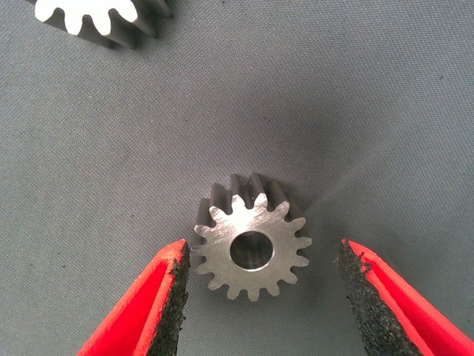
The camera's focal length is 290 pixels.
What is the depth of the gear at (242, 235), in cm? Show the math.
Real size ≈ 3.8 cm
Edges: (196, 231), (310, 243)
Size in the image = sqrt((310 - 196)^2 + (243 - 231)^2) = 115 px
Distance = focal length * real size / size in the image = 290 * 3.8 / 115 = 9.6 cm
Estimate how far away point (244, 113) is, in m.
0.11
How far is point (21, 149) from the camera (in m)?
0.10
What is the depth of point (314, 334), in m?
0.14
